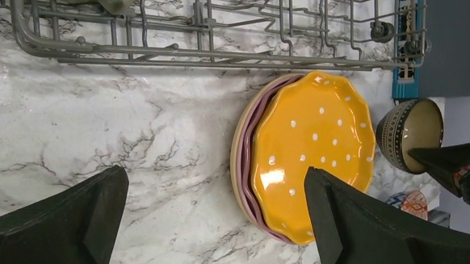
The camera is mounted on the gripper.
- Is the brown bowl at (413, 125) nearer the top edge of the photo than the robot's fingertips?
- Yes.
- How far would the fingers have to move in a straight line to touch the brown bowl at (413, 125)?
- 441 millimetres.
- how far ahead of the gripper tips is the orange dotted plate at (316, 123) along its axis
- 166 millimetres.
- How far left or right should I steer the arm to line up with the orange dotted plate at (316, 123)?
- Should be 108 millimetres right.
